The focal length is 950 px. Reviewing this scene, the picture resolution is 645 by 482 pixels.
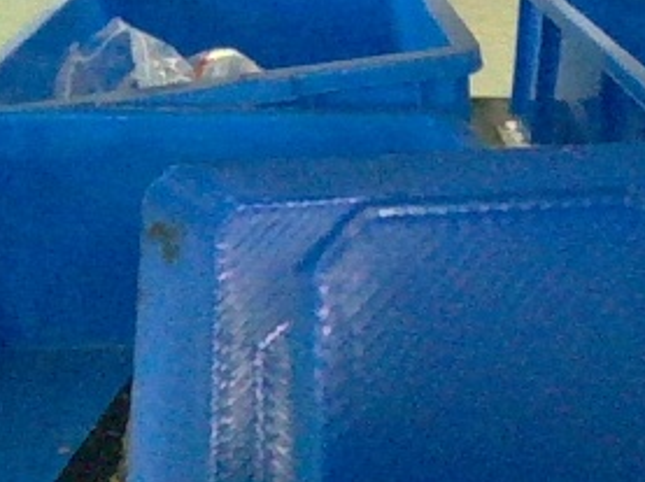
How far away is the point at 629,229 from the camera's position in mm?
67

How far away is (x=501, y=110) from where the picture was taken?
0.995m

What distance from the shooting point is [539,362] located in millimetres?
67

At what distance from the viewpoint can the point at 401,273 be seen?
0.218 feet

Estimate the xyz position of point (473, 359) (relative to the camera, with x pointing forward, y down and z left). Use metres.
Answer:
(0.066, 0.008, -0.011)

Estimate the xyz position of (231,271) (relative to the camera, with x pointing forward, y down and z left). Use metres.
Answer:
(0.065, 0.002, 0.006)

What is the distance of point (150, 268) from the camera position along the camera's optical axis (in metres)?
0.067

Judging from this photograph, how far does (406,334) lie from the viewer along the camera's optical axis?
6.6 centimetres

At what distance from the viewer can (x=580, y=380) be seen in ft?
0.218

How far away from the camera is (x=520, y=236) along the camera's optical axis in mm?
68

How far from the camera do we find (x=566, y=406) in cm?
6.6

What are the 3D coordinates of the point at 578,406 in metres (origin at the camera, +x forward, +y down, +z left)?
(0.066, 0.011, -0.018)
